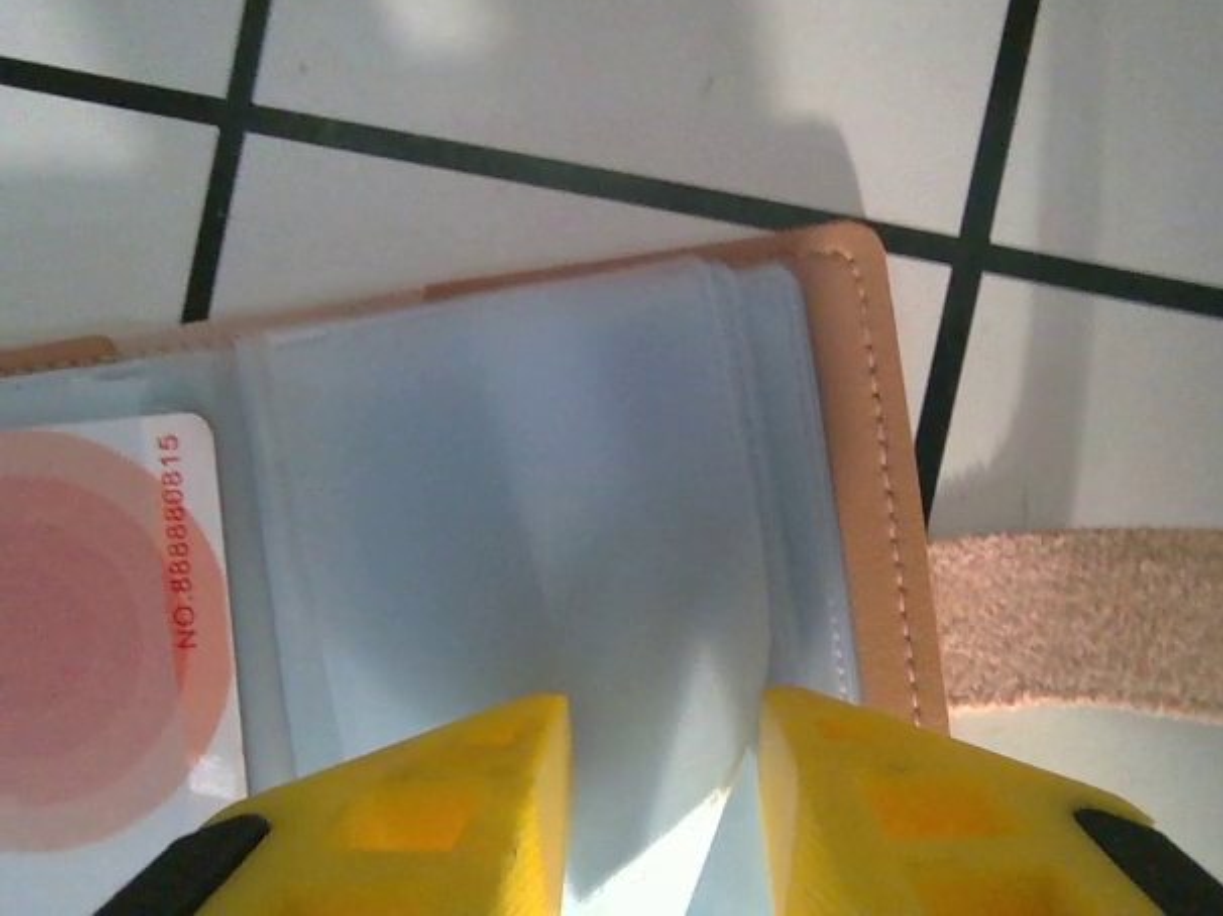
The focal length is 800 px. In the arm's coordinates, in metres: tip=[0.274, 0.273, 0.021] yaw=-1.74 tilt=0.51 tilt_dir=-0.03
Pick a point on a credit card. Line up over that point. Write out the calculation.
Credit card: pixel (118, 689)
Going straight down, the gripper lands at: (666, 716)
Gap right in the picture: about -0.071 m
Gap up in the picture: about 0.004 m
Picture right, in the arm's axes = (cos(yaw), sin(yaw)) = (cos(-1.74), sin(-1.74)) = (-0.168, -0.986)
Picture up, in the arm's axes = (-sin(yaw), cos(yaw)) = (0.986, -0.168)
Move = gap right * picture right + gap up * picture up = -0.071 * (-0.168, -0.986) + 0.004 * (0.986, -0.168) = (0.016, 0.069) m
Goal = tip + move = (0.274, 0.273) + (0.016, 0.069) = (0.290, 0.342) m
Distance to move = sqrt(0.016^2 + 0.069^2) = 0.071 m
Lined up before moving (within 0.02 m)? 0.071 >= 0.02, so no
